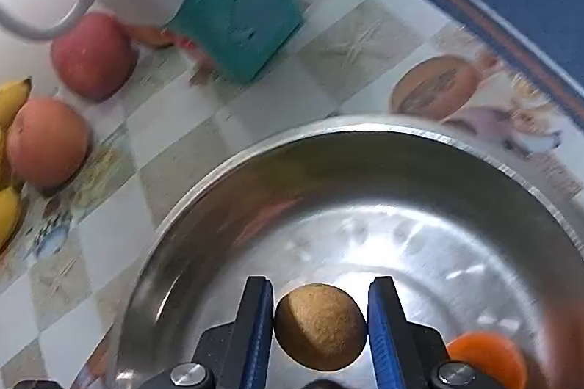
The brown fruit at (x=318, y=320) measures 2.3 cm across.
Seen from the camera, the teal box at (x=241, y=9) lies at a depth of 25.4 cm.
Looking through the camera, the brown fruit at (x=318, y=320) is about 11.5 cm away.
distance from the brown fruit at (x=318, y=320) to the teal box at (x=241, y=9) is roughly 20.1 cm
